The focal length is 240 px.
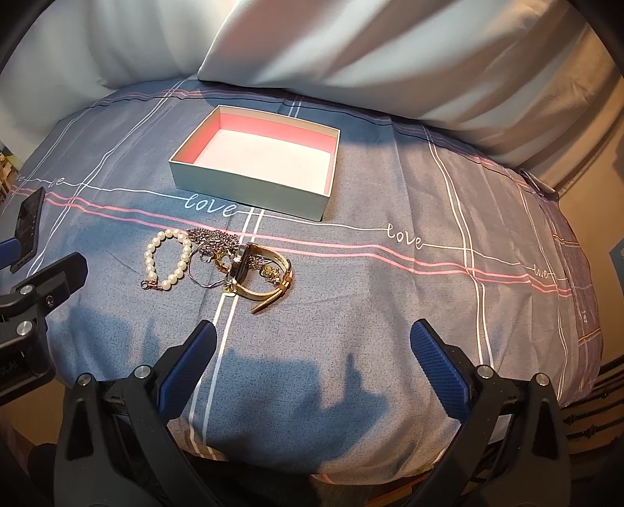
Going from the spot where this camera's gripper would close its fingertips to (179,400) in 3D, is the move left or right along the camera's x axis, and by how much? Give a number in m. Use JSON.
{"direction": "left", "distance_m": 0.050}

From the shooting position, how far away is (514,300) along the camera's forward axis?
10.18 inches

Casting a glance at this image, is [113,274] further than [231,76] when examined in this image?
No

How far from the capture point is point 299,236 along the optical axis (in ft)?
0.915

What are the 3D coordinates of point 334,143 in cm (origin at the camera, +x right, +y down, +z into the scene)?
(3.5, -16.8, 34.4)

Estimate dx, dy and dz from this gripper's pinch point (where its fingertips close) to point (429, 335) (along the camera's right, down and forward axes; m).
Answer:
(0.051, 0.000, -0.037)

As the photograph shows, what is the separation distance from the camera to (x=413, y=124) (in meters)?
0.471

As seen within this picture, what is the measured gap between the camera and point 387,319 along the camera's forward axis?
234 mm

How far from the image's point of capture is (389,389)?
0.193 metres

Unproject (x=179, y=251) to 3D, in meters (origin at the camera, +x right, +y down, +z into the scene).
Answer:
(-0.143, 0.000, 0.234)

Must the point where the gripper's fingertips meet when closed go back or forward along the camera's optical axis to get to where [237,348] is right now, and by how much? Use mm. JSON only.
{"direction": "forward", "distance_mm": 66}

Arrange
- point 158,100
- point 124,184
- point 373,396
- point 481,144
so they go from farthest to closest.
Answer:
point 481,144 → point 158,100 → point 124,184 → point 373,396

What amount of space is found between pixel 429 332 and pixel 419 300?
17.8cm

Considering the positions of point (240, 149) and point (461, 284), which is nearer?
point (461, 284)

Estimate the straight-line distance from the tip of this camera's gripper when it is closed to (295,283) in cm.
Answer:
11.8

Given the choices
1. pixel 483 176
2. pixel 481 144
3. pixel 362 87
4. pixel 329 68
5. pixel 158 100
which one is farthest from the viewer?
pixel 481 144

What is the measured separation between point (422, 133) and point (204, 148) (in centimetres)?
45.4

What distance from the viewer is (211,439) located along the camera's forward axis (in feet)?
0.471

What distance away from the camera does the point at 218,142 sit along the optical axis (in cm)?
33.3

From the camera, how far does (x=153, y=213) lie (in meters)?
0.248

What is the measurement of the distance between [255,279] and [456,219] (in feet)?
1.051

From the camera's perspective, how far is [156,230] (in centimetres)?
23.8

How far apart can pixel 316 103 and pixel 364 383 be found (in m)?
0.493

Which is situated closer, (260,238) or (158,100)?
(260,238)

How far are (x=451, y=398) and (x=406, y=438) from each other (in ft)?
0.546

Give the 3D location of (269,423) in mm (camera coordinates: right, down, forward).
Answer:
(-36, 145, 163)

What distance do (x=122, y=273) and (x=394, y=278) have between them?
306 mm
